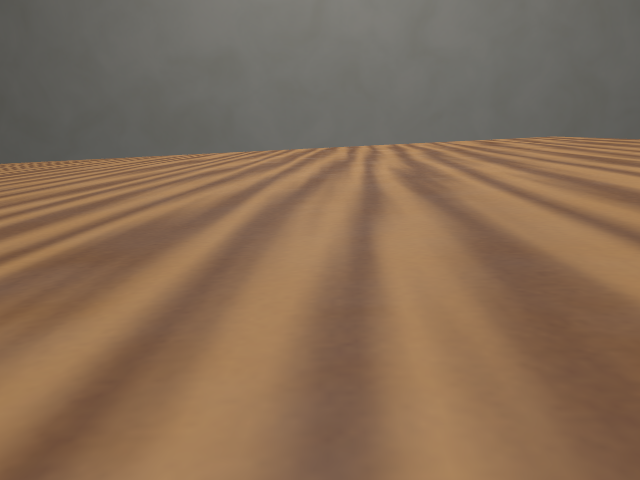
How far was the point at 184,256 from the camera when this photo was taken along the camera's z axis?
8.58 inches

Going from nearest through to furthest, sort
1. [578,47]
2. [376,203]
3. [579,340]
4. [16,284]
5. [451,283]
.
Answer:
[579,340], [451,283], [16,284], [376,203], [578,47]

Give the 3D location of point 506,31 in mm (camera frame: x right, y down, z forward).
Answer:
(1154, -1290, 3377)

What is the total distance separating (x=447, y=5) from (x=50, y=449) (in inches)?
145.06

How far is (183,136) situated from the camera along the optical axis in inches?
140.54

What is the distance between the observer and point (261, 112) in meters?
3.523

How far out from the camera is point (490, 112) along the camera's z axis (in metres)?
3.476

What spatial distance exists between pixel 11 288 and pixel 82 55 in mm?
3790

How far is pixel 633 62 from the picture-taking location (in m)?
3.388

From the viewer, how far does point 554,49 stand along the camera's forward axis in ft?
11.117

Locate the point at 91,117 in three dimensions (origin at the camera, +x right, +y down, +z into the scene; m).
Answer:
(-1.492, -0.800, 3.565)

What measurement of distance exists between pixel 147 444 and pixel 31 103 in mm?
4045

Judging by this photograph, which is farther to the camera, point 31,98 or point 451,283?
point 31,98

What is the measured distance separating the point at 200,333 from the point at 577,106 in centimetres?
381.0

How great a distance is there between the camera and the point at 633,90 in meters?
3.421

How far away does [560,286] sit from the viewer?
154 mm

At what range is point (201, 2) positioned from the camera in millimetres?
3402

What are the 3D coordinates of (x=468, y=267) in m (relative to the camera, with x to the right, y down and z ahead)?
(0.049, 0.009, 0.179)

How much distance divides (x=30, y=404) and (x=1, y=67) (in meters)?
4.124

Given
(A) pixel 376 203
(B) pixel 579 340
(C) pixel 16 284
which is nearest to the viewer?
(B) pixel 579 340

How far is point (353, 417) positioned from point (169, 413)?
0.104 feet

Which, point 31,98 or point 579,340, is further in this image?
point 31,98

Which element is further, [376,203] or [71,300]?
[376,203]
